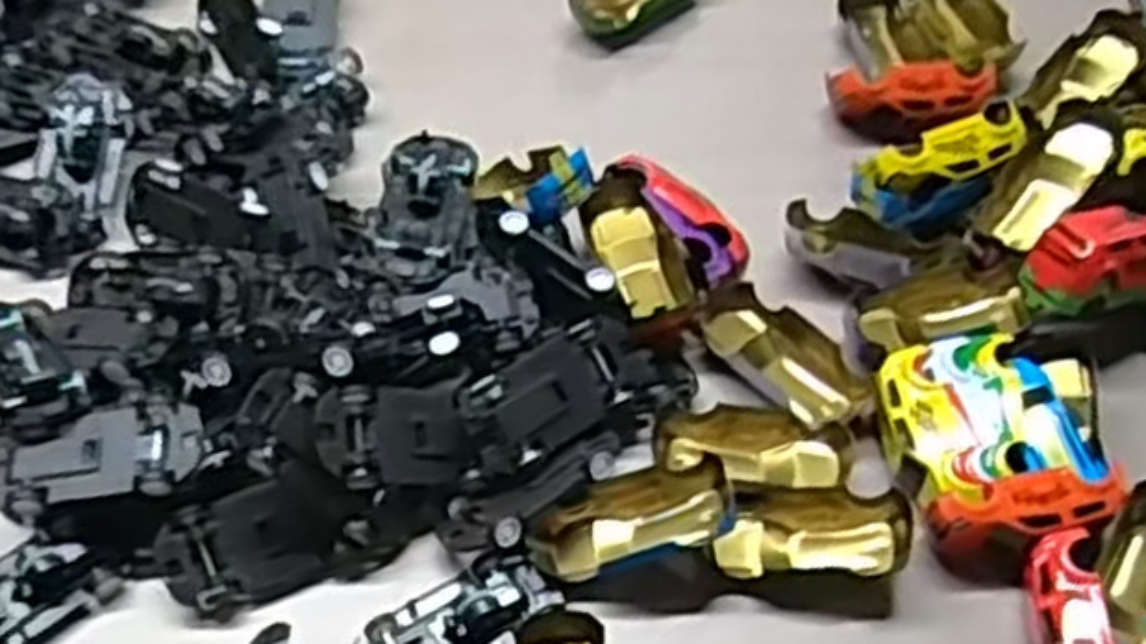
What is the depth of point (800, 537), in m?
0.420
